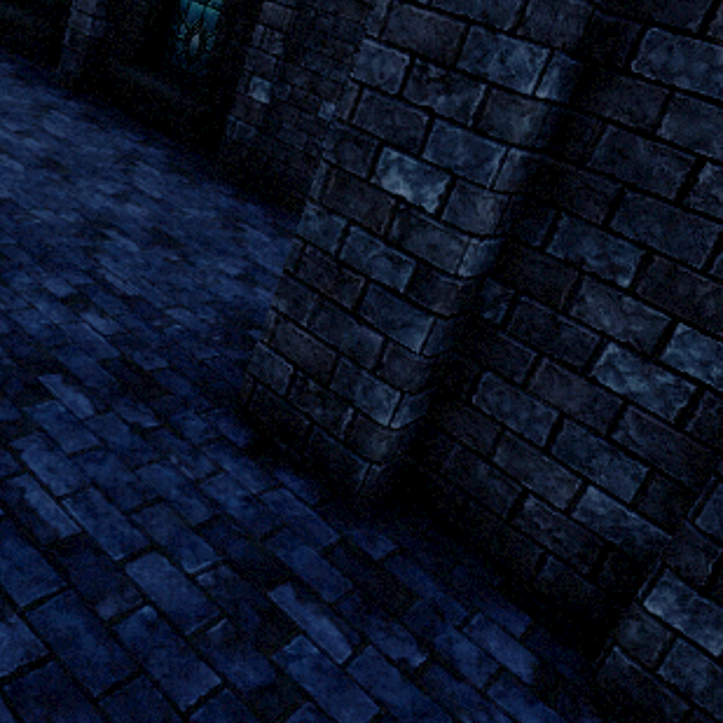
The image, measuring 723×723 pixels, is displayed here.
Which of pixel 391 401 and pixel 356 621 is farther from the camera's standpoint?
pixel 391 401

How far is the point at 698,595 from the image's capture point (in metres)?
2.80

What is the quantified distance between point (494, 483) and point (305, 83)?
4989 mm

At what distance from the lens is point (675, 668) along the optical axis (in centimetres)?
289

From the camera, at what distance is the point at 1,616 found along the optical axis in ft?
7.52

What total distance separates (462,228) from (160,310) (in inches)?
86.8

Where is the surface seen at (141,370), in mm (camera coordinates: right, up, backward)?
(-1141, -35, -3784)

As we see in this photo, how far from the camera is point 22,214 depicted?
4.93m

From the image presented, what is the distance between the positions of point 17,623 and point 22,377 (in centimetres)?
137

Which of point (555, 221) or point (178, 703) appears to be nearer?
point (178, 703)

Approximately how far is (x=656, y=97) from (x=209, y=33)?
21.8 ft

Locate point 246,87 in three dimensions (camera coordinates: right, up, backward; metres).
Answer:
(-1.19, 2.84, -7.34)

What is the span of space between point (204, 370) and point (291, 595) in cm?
153

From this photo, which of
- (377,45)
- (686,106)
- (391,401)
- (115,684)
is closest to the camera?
(115,684)

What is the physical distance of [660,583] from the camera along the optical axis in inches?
113

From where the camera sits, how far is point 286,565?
2994 mm

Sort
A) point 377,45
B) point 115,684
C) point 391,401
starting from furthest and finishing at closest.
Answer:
point 391,401 > point 377,45 > point 115,684

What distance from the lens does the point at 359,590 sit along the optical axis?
3.04 metres

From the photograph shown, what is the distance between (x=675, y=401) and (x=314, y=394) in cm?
148

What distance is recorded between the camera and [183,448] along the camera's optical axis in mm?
3368

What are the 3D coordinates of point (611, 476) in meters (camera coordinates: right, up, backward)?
(0.97, -0.43, -3.17)

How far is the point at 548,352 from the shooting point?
320 cm
